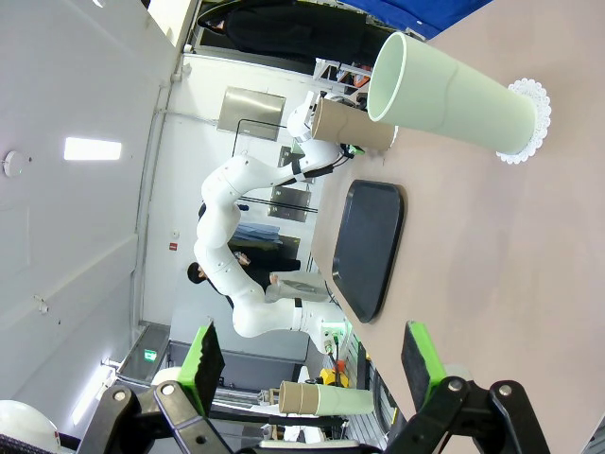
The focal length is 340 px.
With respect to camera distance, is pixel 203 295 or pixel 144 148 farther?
pixel 203 295

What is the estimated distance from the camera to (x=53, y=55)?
154.1cm

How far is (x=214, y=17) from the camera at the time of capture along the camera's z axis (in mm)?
2184

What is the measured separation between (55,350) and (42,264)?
0.81 metres

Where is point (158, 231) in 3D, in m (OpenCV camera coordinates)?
(-1.975, -0.050, 4.338)

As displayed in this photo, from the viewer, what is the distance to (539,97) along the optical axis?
0.883 feet

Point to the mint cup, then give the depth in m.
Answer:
[445, 96], 0.254 m

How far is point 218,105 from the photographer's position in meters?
4.20

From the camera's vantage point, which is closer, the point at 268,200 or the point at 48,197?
the point at 48,197

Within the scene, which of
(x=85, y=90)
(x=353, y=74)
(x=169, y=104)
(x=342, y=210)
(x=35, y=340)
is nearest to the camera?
(x=342, y=210)

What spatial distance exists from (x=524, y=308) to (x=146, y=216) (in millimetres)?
4614

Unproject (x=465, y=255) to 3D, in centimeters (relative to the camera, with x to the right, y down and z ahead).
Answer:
(19.0, 2.5, 37.7)

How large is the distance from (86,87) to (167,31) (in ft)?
6.62

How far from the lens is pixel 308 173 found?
936mm

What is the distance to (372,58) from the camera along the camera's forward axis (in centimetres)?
232.0

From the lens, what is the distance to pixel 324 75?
388.0 centimetres

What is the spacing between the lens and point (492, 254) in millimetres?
328

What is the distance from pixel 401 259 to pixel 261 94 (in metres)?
4.22
